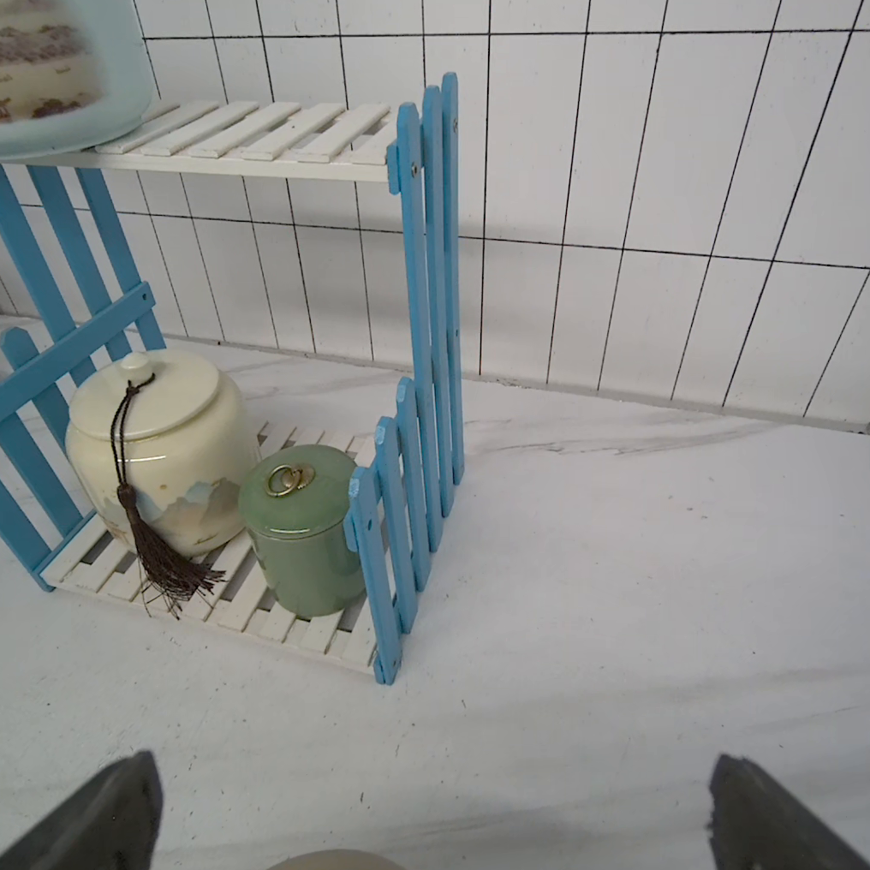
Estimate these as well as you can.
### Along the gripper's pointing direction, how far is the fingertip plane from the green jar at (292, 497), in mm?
251mm

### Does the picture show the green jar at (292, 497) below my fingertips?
No

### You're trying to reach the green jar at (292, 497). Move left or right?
Left

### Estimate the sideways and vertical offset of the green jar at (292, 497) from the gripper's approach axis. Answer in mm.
92mm left / 89mm down

